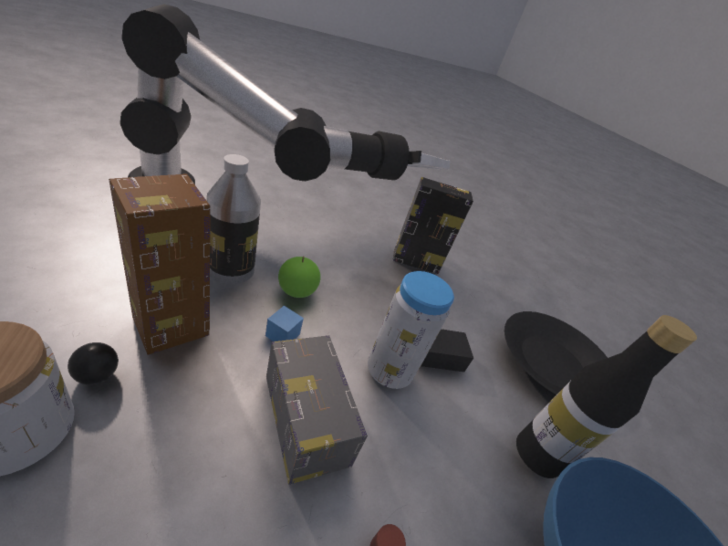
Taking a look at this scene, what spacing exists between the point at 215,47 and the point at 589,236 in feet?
5.54

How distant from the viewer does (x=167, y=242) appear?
0.36 m

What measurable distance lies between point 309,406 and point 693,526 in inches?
15.65

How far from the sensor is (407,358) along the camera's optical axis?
44.2 cm

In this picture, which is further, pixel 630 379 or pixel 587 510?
pixel 587 510

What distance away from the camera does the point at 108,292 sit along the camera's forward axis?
19.25 inches

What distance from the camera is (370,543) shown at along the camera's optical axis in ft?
1.12

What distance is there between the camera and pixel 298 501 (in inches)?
14.05

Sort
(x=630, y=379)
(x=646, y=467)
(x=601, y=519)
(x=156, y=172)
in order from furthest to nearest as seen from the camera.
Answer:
(x=156, y=172) → (x=646, y=467) → (x=601, y=519) → (x=630, y=379)

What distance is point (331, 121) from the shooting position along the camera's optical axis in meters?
1.27

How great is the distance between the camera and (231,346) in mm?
473

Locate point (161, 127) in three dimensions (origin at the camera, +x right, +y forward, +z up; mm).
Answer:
(-313, 580, 225)

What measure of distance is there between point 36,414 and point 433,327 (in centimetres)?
36.1

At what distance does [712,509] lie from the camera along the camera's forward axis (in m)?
0.47

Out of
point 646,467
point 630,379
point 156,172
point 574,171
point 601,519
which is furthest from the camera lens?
point 574,171

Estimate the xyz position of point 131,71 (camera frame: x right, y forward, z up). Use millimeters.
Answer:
(-716, 1157, 620)

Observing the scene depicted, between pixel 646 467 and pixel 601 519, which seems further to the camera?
pixel 646 467

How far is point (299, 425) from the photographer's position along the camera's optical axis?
0.35m

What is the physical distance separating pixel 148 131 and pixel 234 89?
163 millimetres

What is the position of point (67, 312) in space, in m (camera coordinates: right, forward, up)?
(-0.357, 0.451, -0.048)

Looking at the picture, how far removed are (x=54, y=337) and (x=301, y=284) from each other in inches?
11.38

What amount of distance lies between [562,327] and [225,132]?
0.91m
